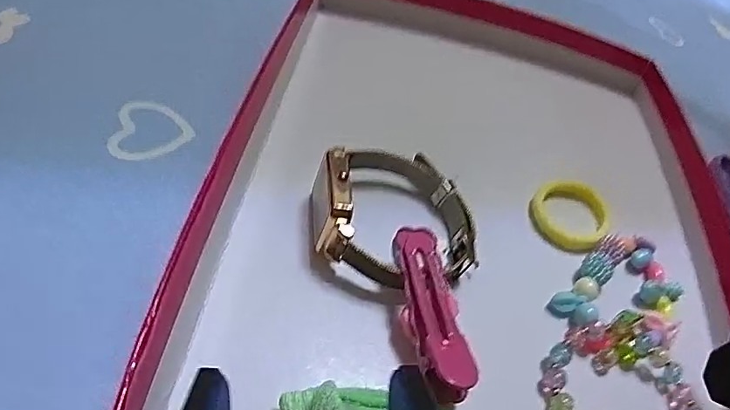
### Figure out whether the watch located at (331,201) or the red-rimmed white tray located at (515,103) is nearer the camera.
The watch

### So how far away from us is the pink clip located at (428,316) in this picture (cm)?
About 16.2cm

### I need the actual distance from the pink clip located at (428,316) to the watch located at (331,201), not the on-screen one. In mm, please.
About 48mm

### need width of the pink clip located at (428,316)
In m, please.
About 0.018m

